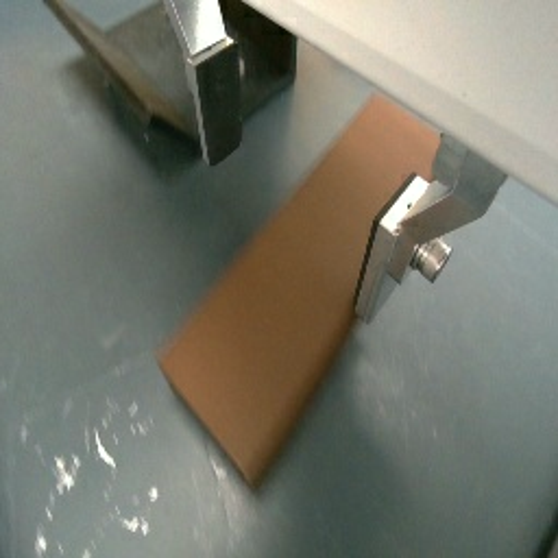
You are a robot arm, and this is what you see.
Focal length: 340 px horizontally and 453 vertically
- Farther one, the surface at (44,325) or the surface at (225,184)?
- The surface at (225,184)
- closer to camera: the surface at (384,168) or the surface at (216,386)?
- The surface at (216,386)
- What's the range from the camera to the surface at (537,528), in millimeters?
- 126 mm
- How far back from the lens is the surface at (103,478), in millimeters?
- 132 mm
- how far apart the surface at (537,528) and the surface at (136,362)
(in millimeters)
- 167 mm
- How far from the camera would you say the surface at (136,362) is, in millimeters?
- 151 mm
